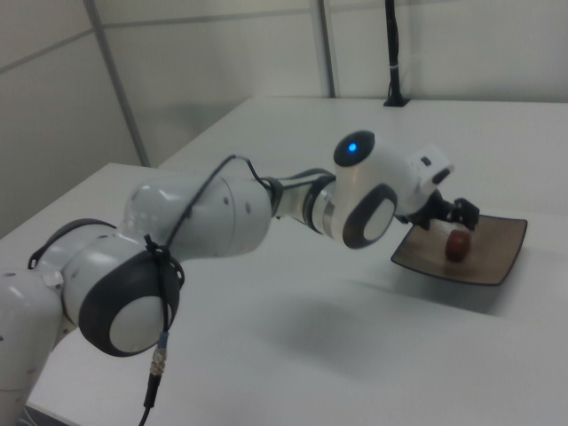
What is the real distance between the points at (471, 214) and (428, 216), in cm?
9.1
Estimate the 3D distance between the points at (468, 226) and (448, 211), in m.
0.070
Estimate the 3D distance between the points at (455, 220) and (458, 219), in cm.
0.6
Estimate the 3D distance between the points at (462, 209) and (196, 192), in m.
0.505
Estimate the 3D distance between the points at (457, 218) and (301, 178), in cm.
30.3
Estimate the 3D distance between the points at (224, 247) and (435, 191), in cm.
43.0
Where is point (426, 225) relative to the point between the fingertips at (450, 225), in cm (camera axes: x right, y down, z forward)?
-4.1, 0.0, 2.1
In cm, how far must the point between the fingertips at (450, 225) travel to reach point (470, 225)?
5.3
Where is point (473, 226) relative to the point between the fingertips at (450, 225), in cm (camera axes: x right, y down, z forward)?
2.8, 0.1, -4.7
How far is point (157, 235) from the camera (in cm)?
60.8
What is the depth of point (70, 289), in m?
0.579
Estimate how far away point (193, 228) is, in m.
0.624
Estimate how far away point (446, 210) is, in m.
0.946
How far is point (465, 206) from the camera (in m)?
0.934
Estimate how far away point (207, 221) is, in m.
0.632
